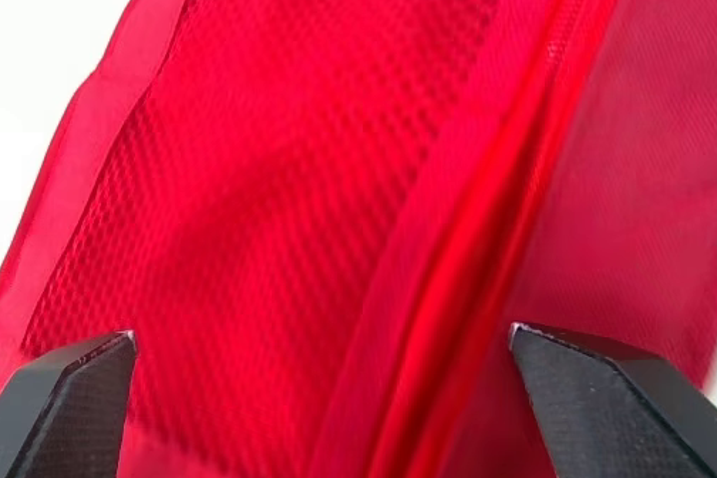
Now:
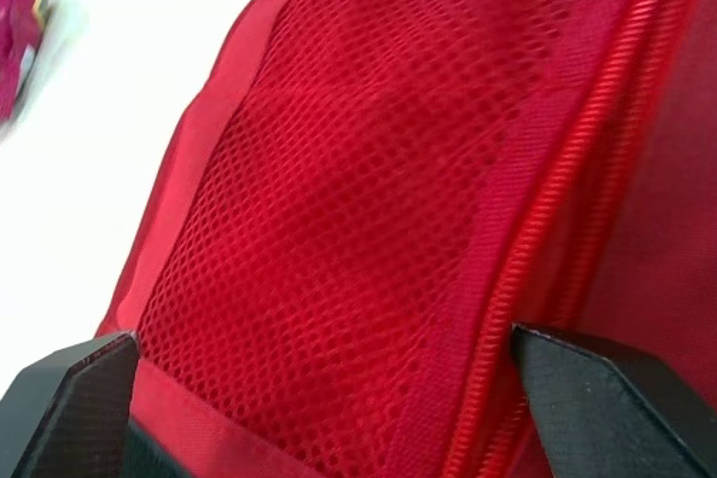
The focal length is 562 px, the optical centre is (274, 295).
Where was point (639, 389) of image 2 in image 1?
on the gripper
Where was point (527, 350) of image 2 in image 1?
on the gripper
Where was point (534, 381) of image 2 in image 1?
on the gripper
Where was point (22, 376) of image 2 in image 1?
on the gripper
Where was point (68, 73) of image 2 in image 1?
out of view
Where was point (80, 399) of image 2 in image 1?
on the gripper
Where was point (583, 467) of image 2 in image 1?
on the gripper
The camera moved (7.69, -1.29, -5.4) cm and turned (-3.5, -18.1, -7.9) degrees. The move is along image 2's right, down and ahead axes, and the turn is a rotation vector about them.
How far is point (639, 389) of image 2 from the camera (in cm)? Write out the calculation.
Match in image 1: it moves with the camera, so can't triangulate
Estimated depth ≈ 6.7 cm
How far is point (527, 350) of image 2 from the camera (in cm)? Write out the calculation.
Match in image 1: it moves with the camera, so can't triangulate
Estimated depth ≈ 8.9 cm
